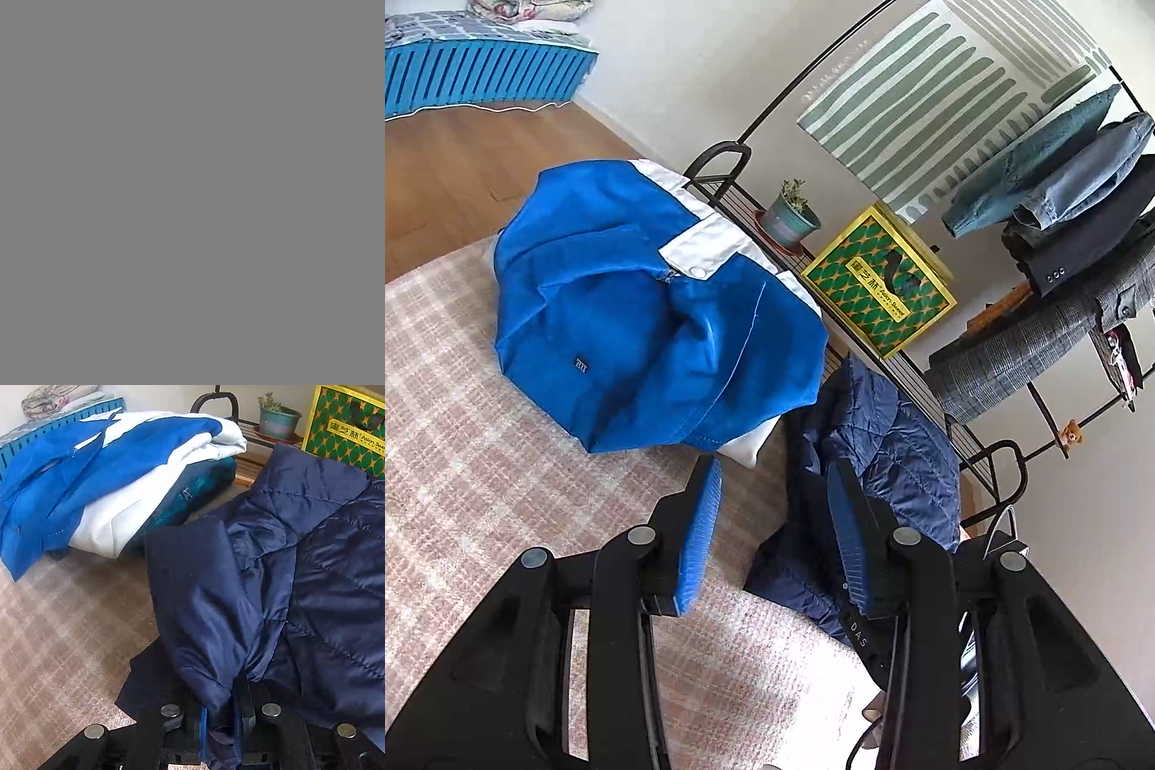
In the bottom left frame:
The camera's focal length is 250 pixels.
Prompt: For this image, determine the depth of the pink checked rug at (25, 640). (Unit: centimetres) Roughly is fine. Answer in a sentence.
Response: Relative to the camera, the pink checked rug at (25, 640) sits at a depth of 20 centimetres.

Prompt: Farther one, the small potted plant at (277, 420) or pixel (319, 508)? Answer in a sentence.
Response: Ranking the small potted plant at (277, 420) and pixel (319, 508) by depth, the farther comes out as the small potted plant at (277, 420).

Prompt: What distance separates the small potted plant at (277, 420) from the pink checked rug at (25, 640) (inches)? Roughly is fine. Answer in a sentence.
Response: The Euclidean distance from the small potted plant at (277, 420) to the pink checked rug at (25, 640) measures 36 inches.

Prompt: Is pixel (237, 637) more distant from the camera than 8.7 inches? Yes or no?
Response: No.

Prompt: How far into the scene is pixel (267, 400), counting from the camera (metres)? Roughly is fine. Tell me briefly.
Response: Measured from the camera, pixel (267, 400) is 0.71 metres away.

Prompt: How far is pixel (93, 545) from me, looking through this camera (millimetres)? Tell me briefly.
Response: From the lens, pixel (93, 545) is about 178 millimetres away.

